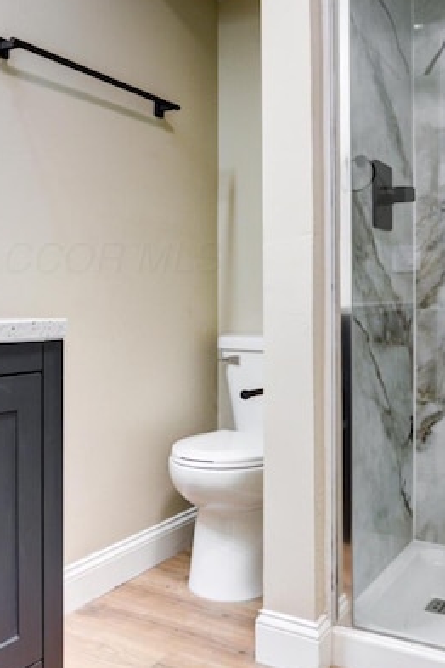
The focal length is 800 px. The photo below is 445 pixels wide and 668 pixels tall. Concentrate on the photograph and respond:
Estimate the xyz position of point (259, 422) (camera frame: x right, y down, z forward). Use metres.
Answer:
(0.12, 0.30, 2.93)

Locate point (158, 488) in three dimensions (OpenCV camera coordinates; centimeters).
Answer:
(-23, 53, 284)

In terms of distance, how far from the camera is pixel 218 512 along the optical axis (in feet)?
8.25

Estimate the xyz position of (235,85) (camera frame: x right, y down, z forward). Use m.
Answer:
(0.05, -0.98, 3.10)

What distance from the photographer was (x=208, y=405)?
3153 millimetres

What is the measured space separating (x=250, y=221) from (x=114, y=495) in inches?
46.9

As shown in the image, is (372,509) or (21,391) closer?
(21,391)

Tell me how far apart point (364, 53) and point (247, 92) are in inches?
35.0

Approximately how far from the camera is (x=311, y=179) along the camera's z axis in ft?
6.69

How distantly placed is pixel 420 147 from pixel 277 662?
5.37 feet

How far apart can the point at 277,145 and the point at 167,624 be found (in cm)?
137

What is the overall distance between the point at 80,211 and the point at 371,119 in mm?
887

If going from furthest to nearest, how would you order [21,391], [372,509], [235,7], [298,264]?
[235,7]
[372,509]
[298,264]
[21,391]

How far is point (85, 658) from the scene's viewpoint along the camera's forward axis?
2.12m

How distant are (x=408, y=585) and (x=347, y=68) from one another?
1520 mm

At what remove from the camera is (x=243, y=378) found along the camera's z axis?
3.03 meters

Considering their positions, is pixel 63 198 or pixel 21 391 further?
pixel 63 198

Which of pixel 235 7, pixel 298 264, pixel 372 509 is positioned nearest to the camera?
pixel 298 264

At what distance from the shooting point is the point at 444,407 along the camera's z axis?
9.56ft

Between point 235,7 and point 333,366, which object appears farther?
point 235,7

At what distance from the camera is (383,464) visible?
2.55 meters

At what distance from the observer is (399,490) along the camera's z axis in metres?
2.74

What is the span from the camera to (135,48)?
260 cm
